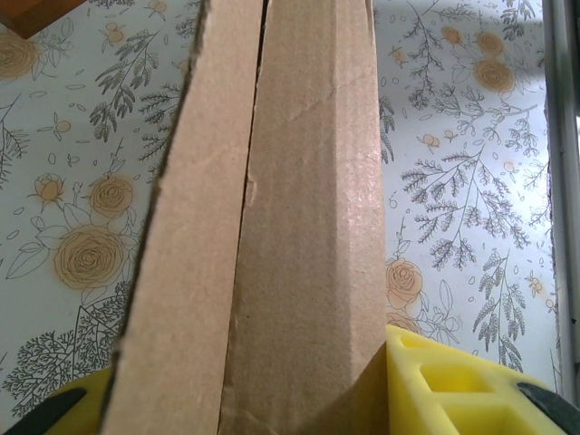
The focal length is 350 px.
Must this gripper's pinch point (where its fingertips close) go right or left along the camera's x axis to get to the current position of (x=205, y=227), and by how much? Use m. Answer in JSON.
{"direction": "left", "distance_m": 0.018}

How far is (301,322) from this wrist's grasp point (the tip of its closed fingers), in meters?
0.025

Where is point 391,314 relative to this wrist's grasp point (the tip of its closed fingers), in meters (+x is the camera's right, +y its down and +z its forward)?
(0.061, 0.027, 0.133)

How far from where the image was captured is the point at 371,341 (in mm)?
74

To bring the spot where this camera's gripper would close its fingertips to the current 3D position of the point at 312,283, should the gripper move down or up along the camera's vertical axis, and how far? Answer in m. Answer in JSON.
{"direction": "up", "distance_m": 0.020}

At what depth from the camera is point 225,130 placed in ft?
0.240

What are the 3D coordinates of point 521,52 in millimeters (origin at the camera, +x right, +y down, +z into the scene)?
(221, -161, 338)

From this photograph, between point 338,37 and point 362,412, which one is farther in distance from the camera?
point 338,37

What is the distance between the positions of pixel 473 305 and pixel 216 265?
22.3cm

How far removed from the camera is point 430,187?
26.6 cm

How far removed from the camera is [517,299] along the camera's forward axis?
24.2 cm

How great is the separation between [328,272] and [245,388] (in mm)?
28

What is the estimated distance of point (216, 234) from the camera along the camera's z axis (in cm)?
6.7

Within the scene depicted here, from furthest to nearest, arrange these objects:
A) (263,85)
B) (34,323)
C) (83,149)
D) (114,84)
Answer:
1. (114,84)
2. (83,149)
3. (34,323)
4. (263,85)

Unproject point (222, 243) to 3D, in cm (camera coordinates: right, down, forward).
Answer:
(-1.4, 0.5, 6.9)

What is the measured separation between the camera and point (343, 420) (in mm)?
68

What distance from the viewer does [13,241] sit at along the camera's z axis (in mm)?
211

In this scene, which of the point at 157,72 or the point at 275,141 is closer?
the point at 275,141

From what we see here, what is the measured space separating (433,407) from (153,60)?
0.298 m

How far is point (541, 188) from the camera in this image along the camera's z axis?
11.03 inches

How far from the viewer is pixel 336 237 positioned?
0.079m

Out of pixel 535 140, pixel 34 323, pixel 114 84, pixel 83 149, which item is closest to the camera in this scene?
pixel 34 323

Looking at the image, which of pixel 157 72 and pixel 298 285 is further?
pixel 157 72

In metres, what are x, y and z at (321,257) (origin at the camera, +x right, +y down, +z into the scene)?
(0.006, 0.009, 0.077)

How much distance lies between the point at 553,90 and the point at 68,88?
1.354ft

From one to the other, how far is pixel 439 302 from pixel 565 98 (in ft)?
0.801
